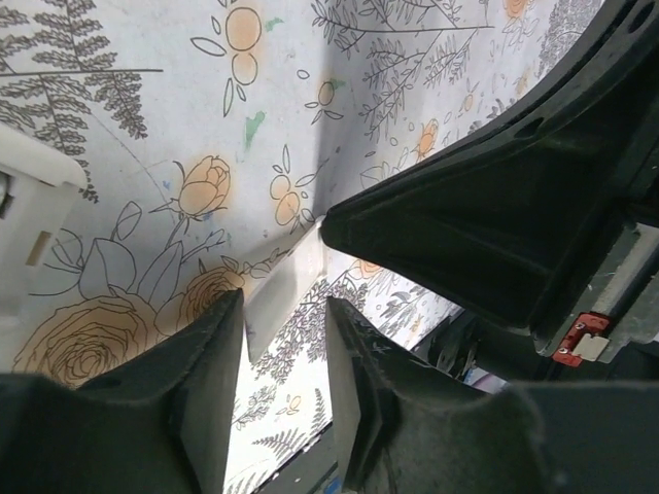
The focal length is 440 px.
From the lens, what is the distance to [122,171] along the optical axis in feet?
0.338

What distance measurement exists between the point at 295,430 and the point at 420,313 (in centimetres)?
13.0

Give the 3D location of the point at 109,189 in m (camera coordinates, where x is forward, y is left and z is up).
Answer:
(0.102, 0.053, 0.014)

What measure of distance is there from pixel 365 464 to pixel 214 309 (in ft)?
0.196

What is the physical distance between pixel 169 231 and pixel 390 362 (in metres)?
0.069

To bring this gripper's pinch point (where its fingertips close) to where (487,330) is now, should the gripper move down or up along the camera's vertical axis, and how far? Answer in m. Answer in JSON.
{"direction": "down", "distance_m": 0.054}

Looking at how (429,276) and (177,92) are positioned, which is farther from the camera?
(429,276)

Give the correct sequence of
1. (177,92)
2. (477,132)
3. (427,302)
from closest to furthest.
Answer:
(177,92) → (477,132) → (427,302)

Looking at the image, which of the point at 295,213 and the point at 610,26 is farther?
the point at 295,213

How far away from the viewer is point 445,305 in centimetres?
34.7

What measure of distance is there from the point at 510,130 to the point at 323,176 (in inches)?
2.58

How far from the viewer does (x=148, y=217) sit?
0.113 metres

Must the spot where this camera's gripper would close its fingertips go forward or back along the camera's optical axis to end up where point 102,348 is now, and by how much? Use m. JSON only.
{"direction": "back", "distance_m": 0.034}

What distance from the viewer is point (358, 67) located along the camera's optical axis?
0.165m

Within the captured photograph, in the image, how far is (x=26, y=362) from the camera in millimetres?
98

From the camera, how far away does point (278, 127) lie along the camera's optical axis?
5.55 inches

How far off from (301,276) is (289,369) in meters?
0.049

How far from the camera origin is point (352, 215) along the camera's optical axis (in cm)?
16.1

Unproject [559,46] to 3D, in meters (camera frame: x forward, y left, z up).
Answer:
(0.364, -0.181, 0.158)

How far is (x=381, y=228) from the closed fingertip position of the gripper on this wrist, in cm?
4.4

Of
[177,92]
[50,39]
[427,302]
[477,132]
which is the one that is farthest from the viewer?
[427,302]

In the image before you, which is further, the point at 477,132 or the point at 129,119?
the point at 477,132

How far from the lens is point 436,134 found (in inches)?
9.30

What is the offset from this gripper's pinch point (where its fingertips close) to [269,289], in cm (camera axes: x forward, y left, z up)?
(1.6, 0.8, 0.4)

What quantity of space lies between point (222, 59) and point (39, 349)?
87 millimetres

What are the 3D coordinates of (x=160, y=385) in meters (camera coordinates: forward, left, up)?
(0.074, 0.029, -0.024)

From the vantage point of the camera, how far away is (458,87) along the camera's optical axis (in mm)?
239
